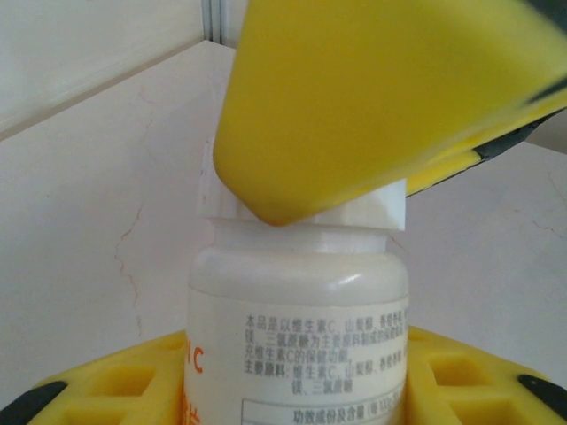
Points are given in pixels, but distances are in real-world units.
A straight line from the spot at pixel x=109, y=238 to the spot at pixel x=114, y=27 would be 0.366 metres long.
The spot at pixel x=101, y=213 appears at a camera distance of 0.358 metres.
The spot at pixel x=551, y=377 lies at roughly 0.280 metres from the camera.
Seen from the camera, the spot at pixel x=516, y=233 lies at a depth of 0.391 metres.
The depth of the spot at pixel x=109, y=238 is 0.337 metres.
Looking at the spot at pixel x=128, y=229 and the spot at pixel x=114, y=27, the one further back is the spot at pixel x=114, y=27.
The distance of the spot at pixel x=101, y=213 from the spot at pixel x=128, y=229 is about 0.038 metres.
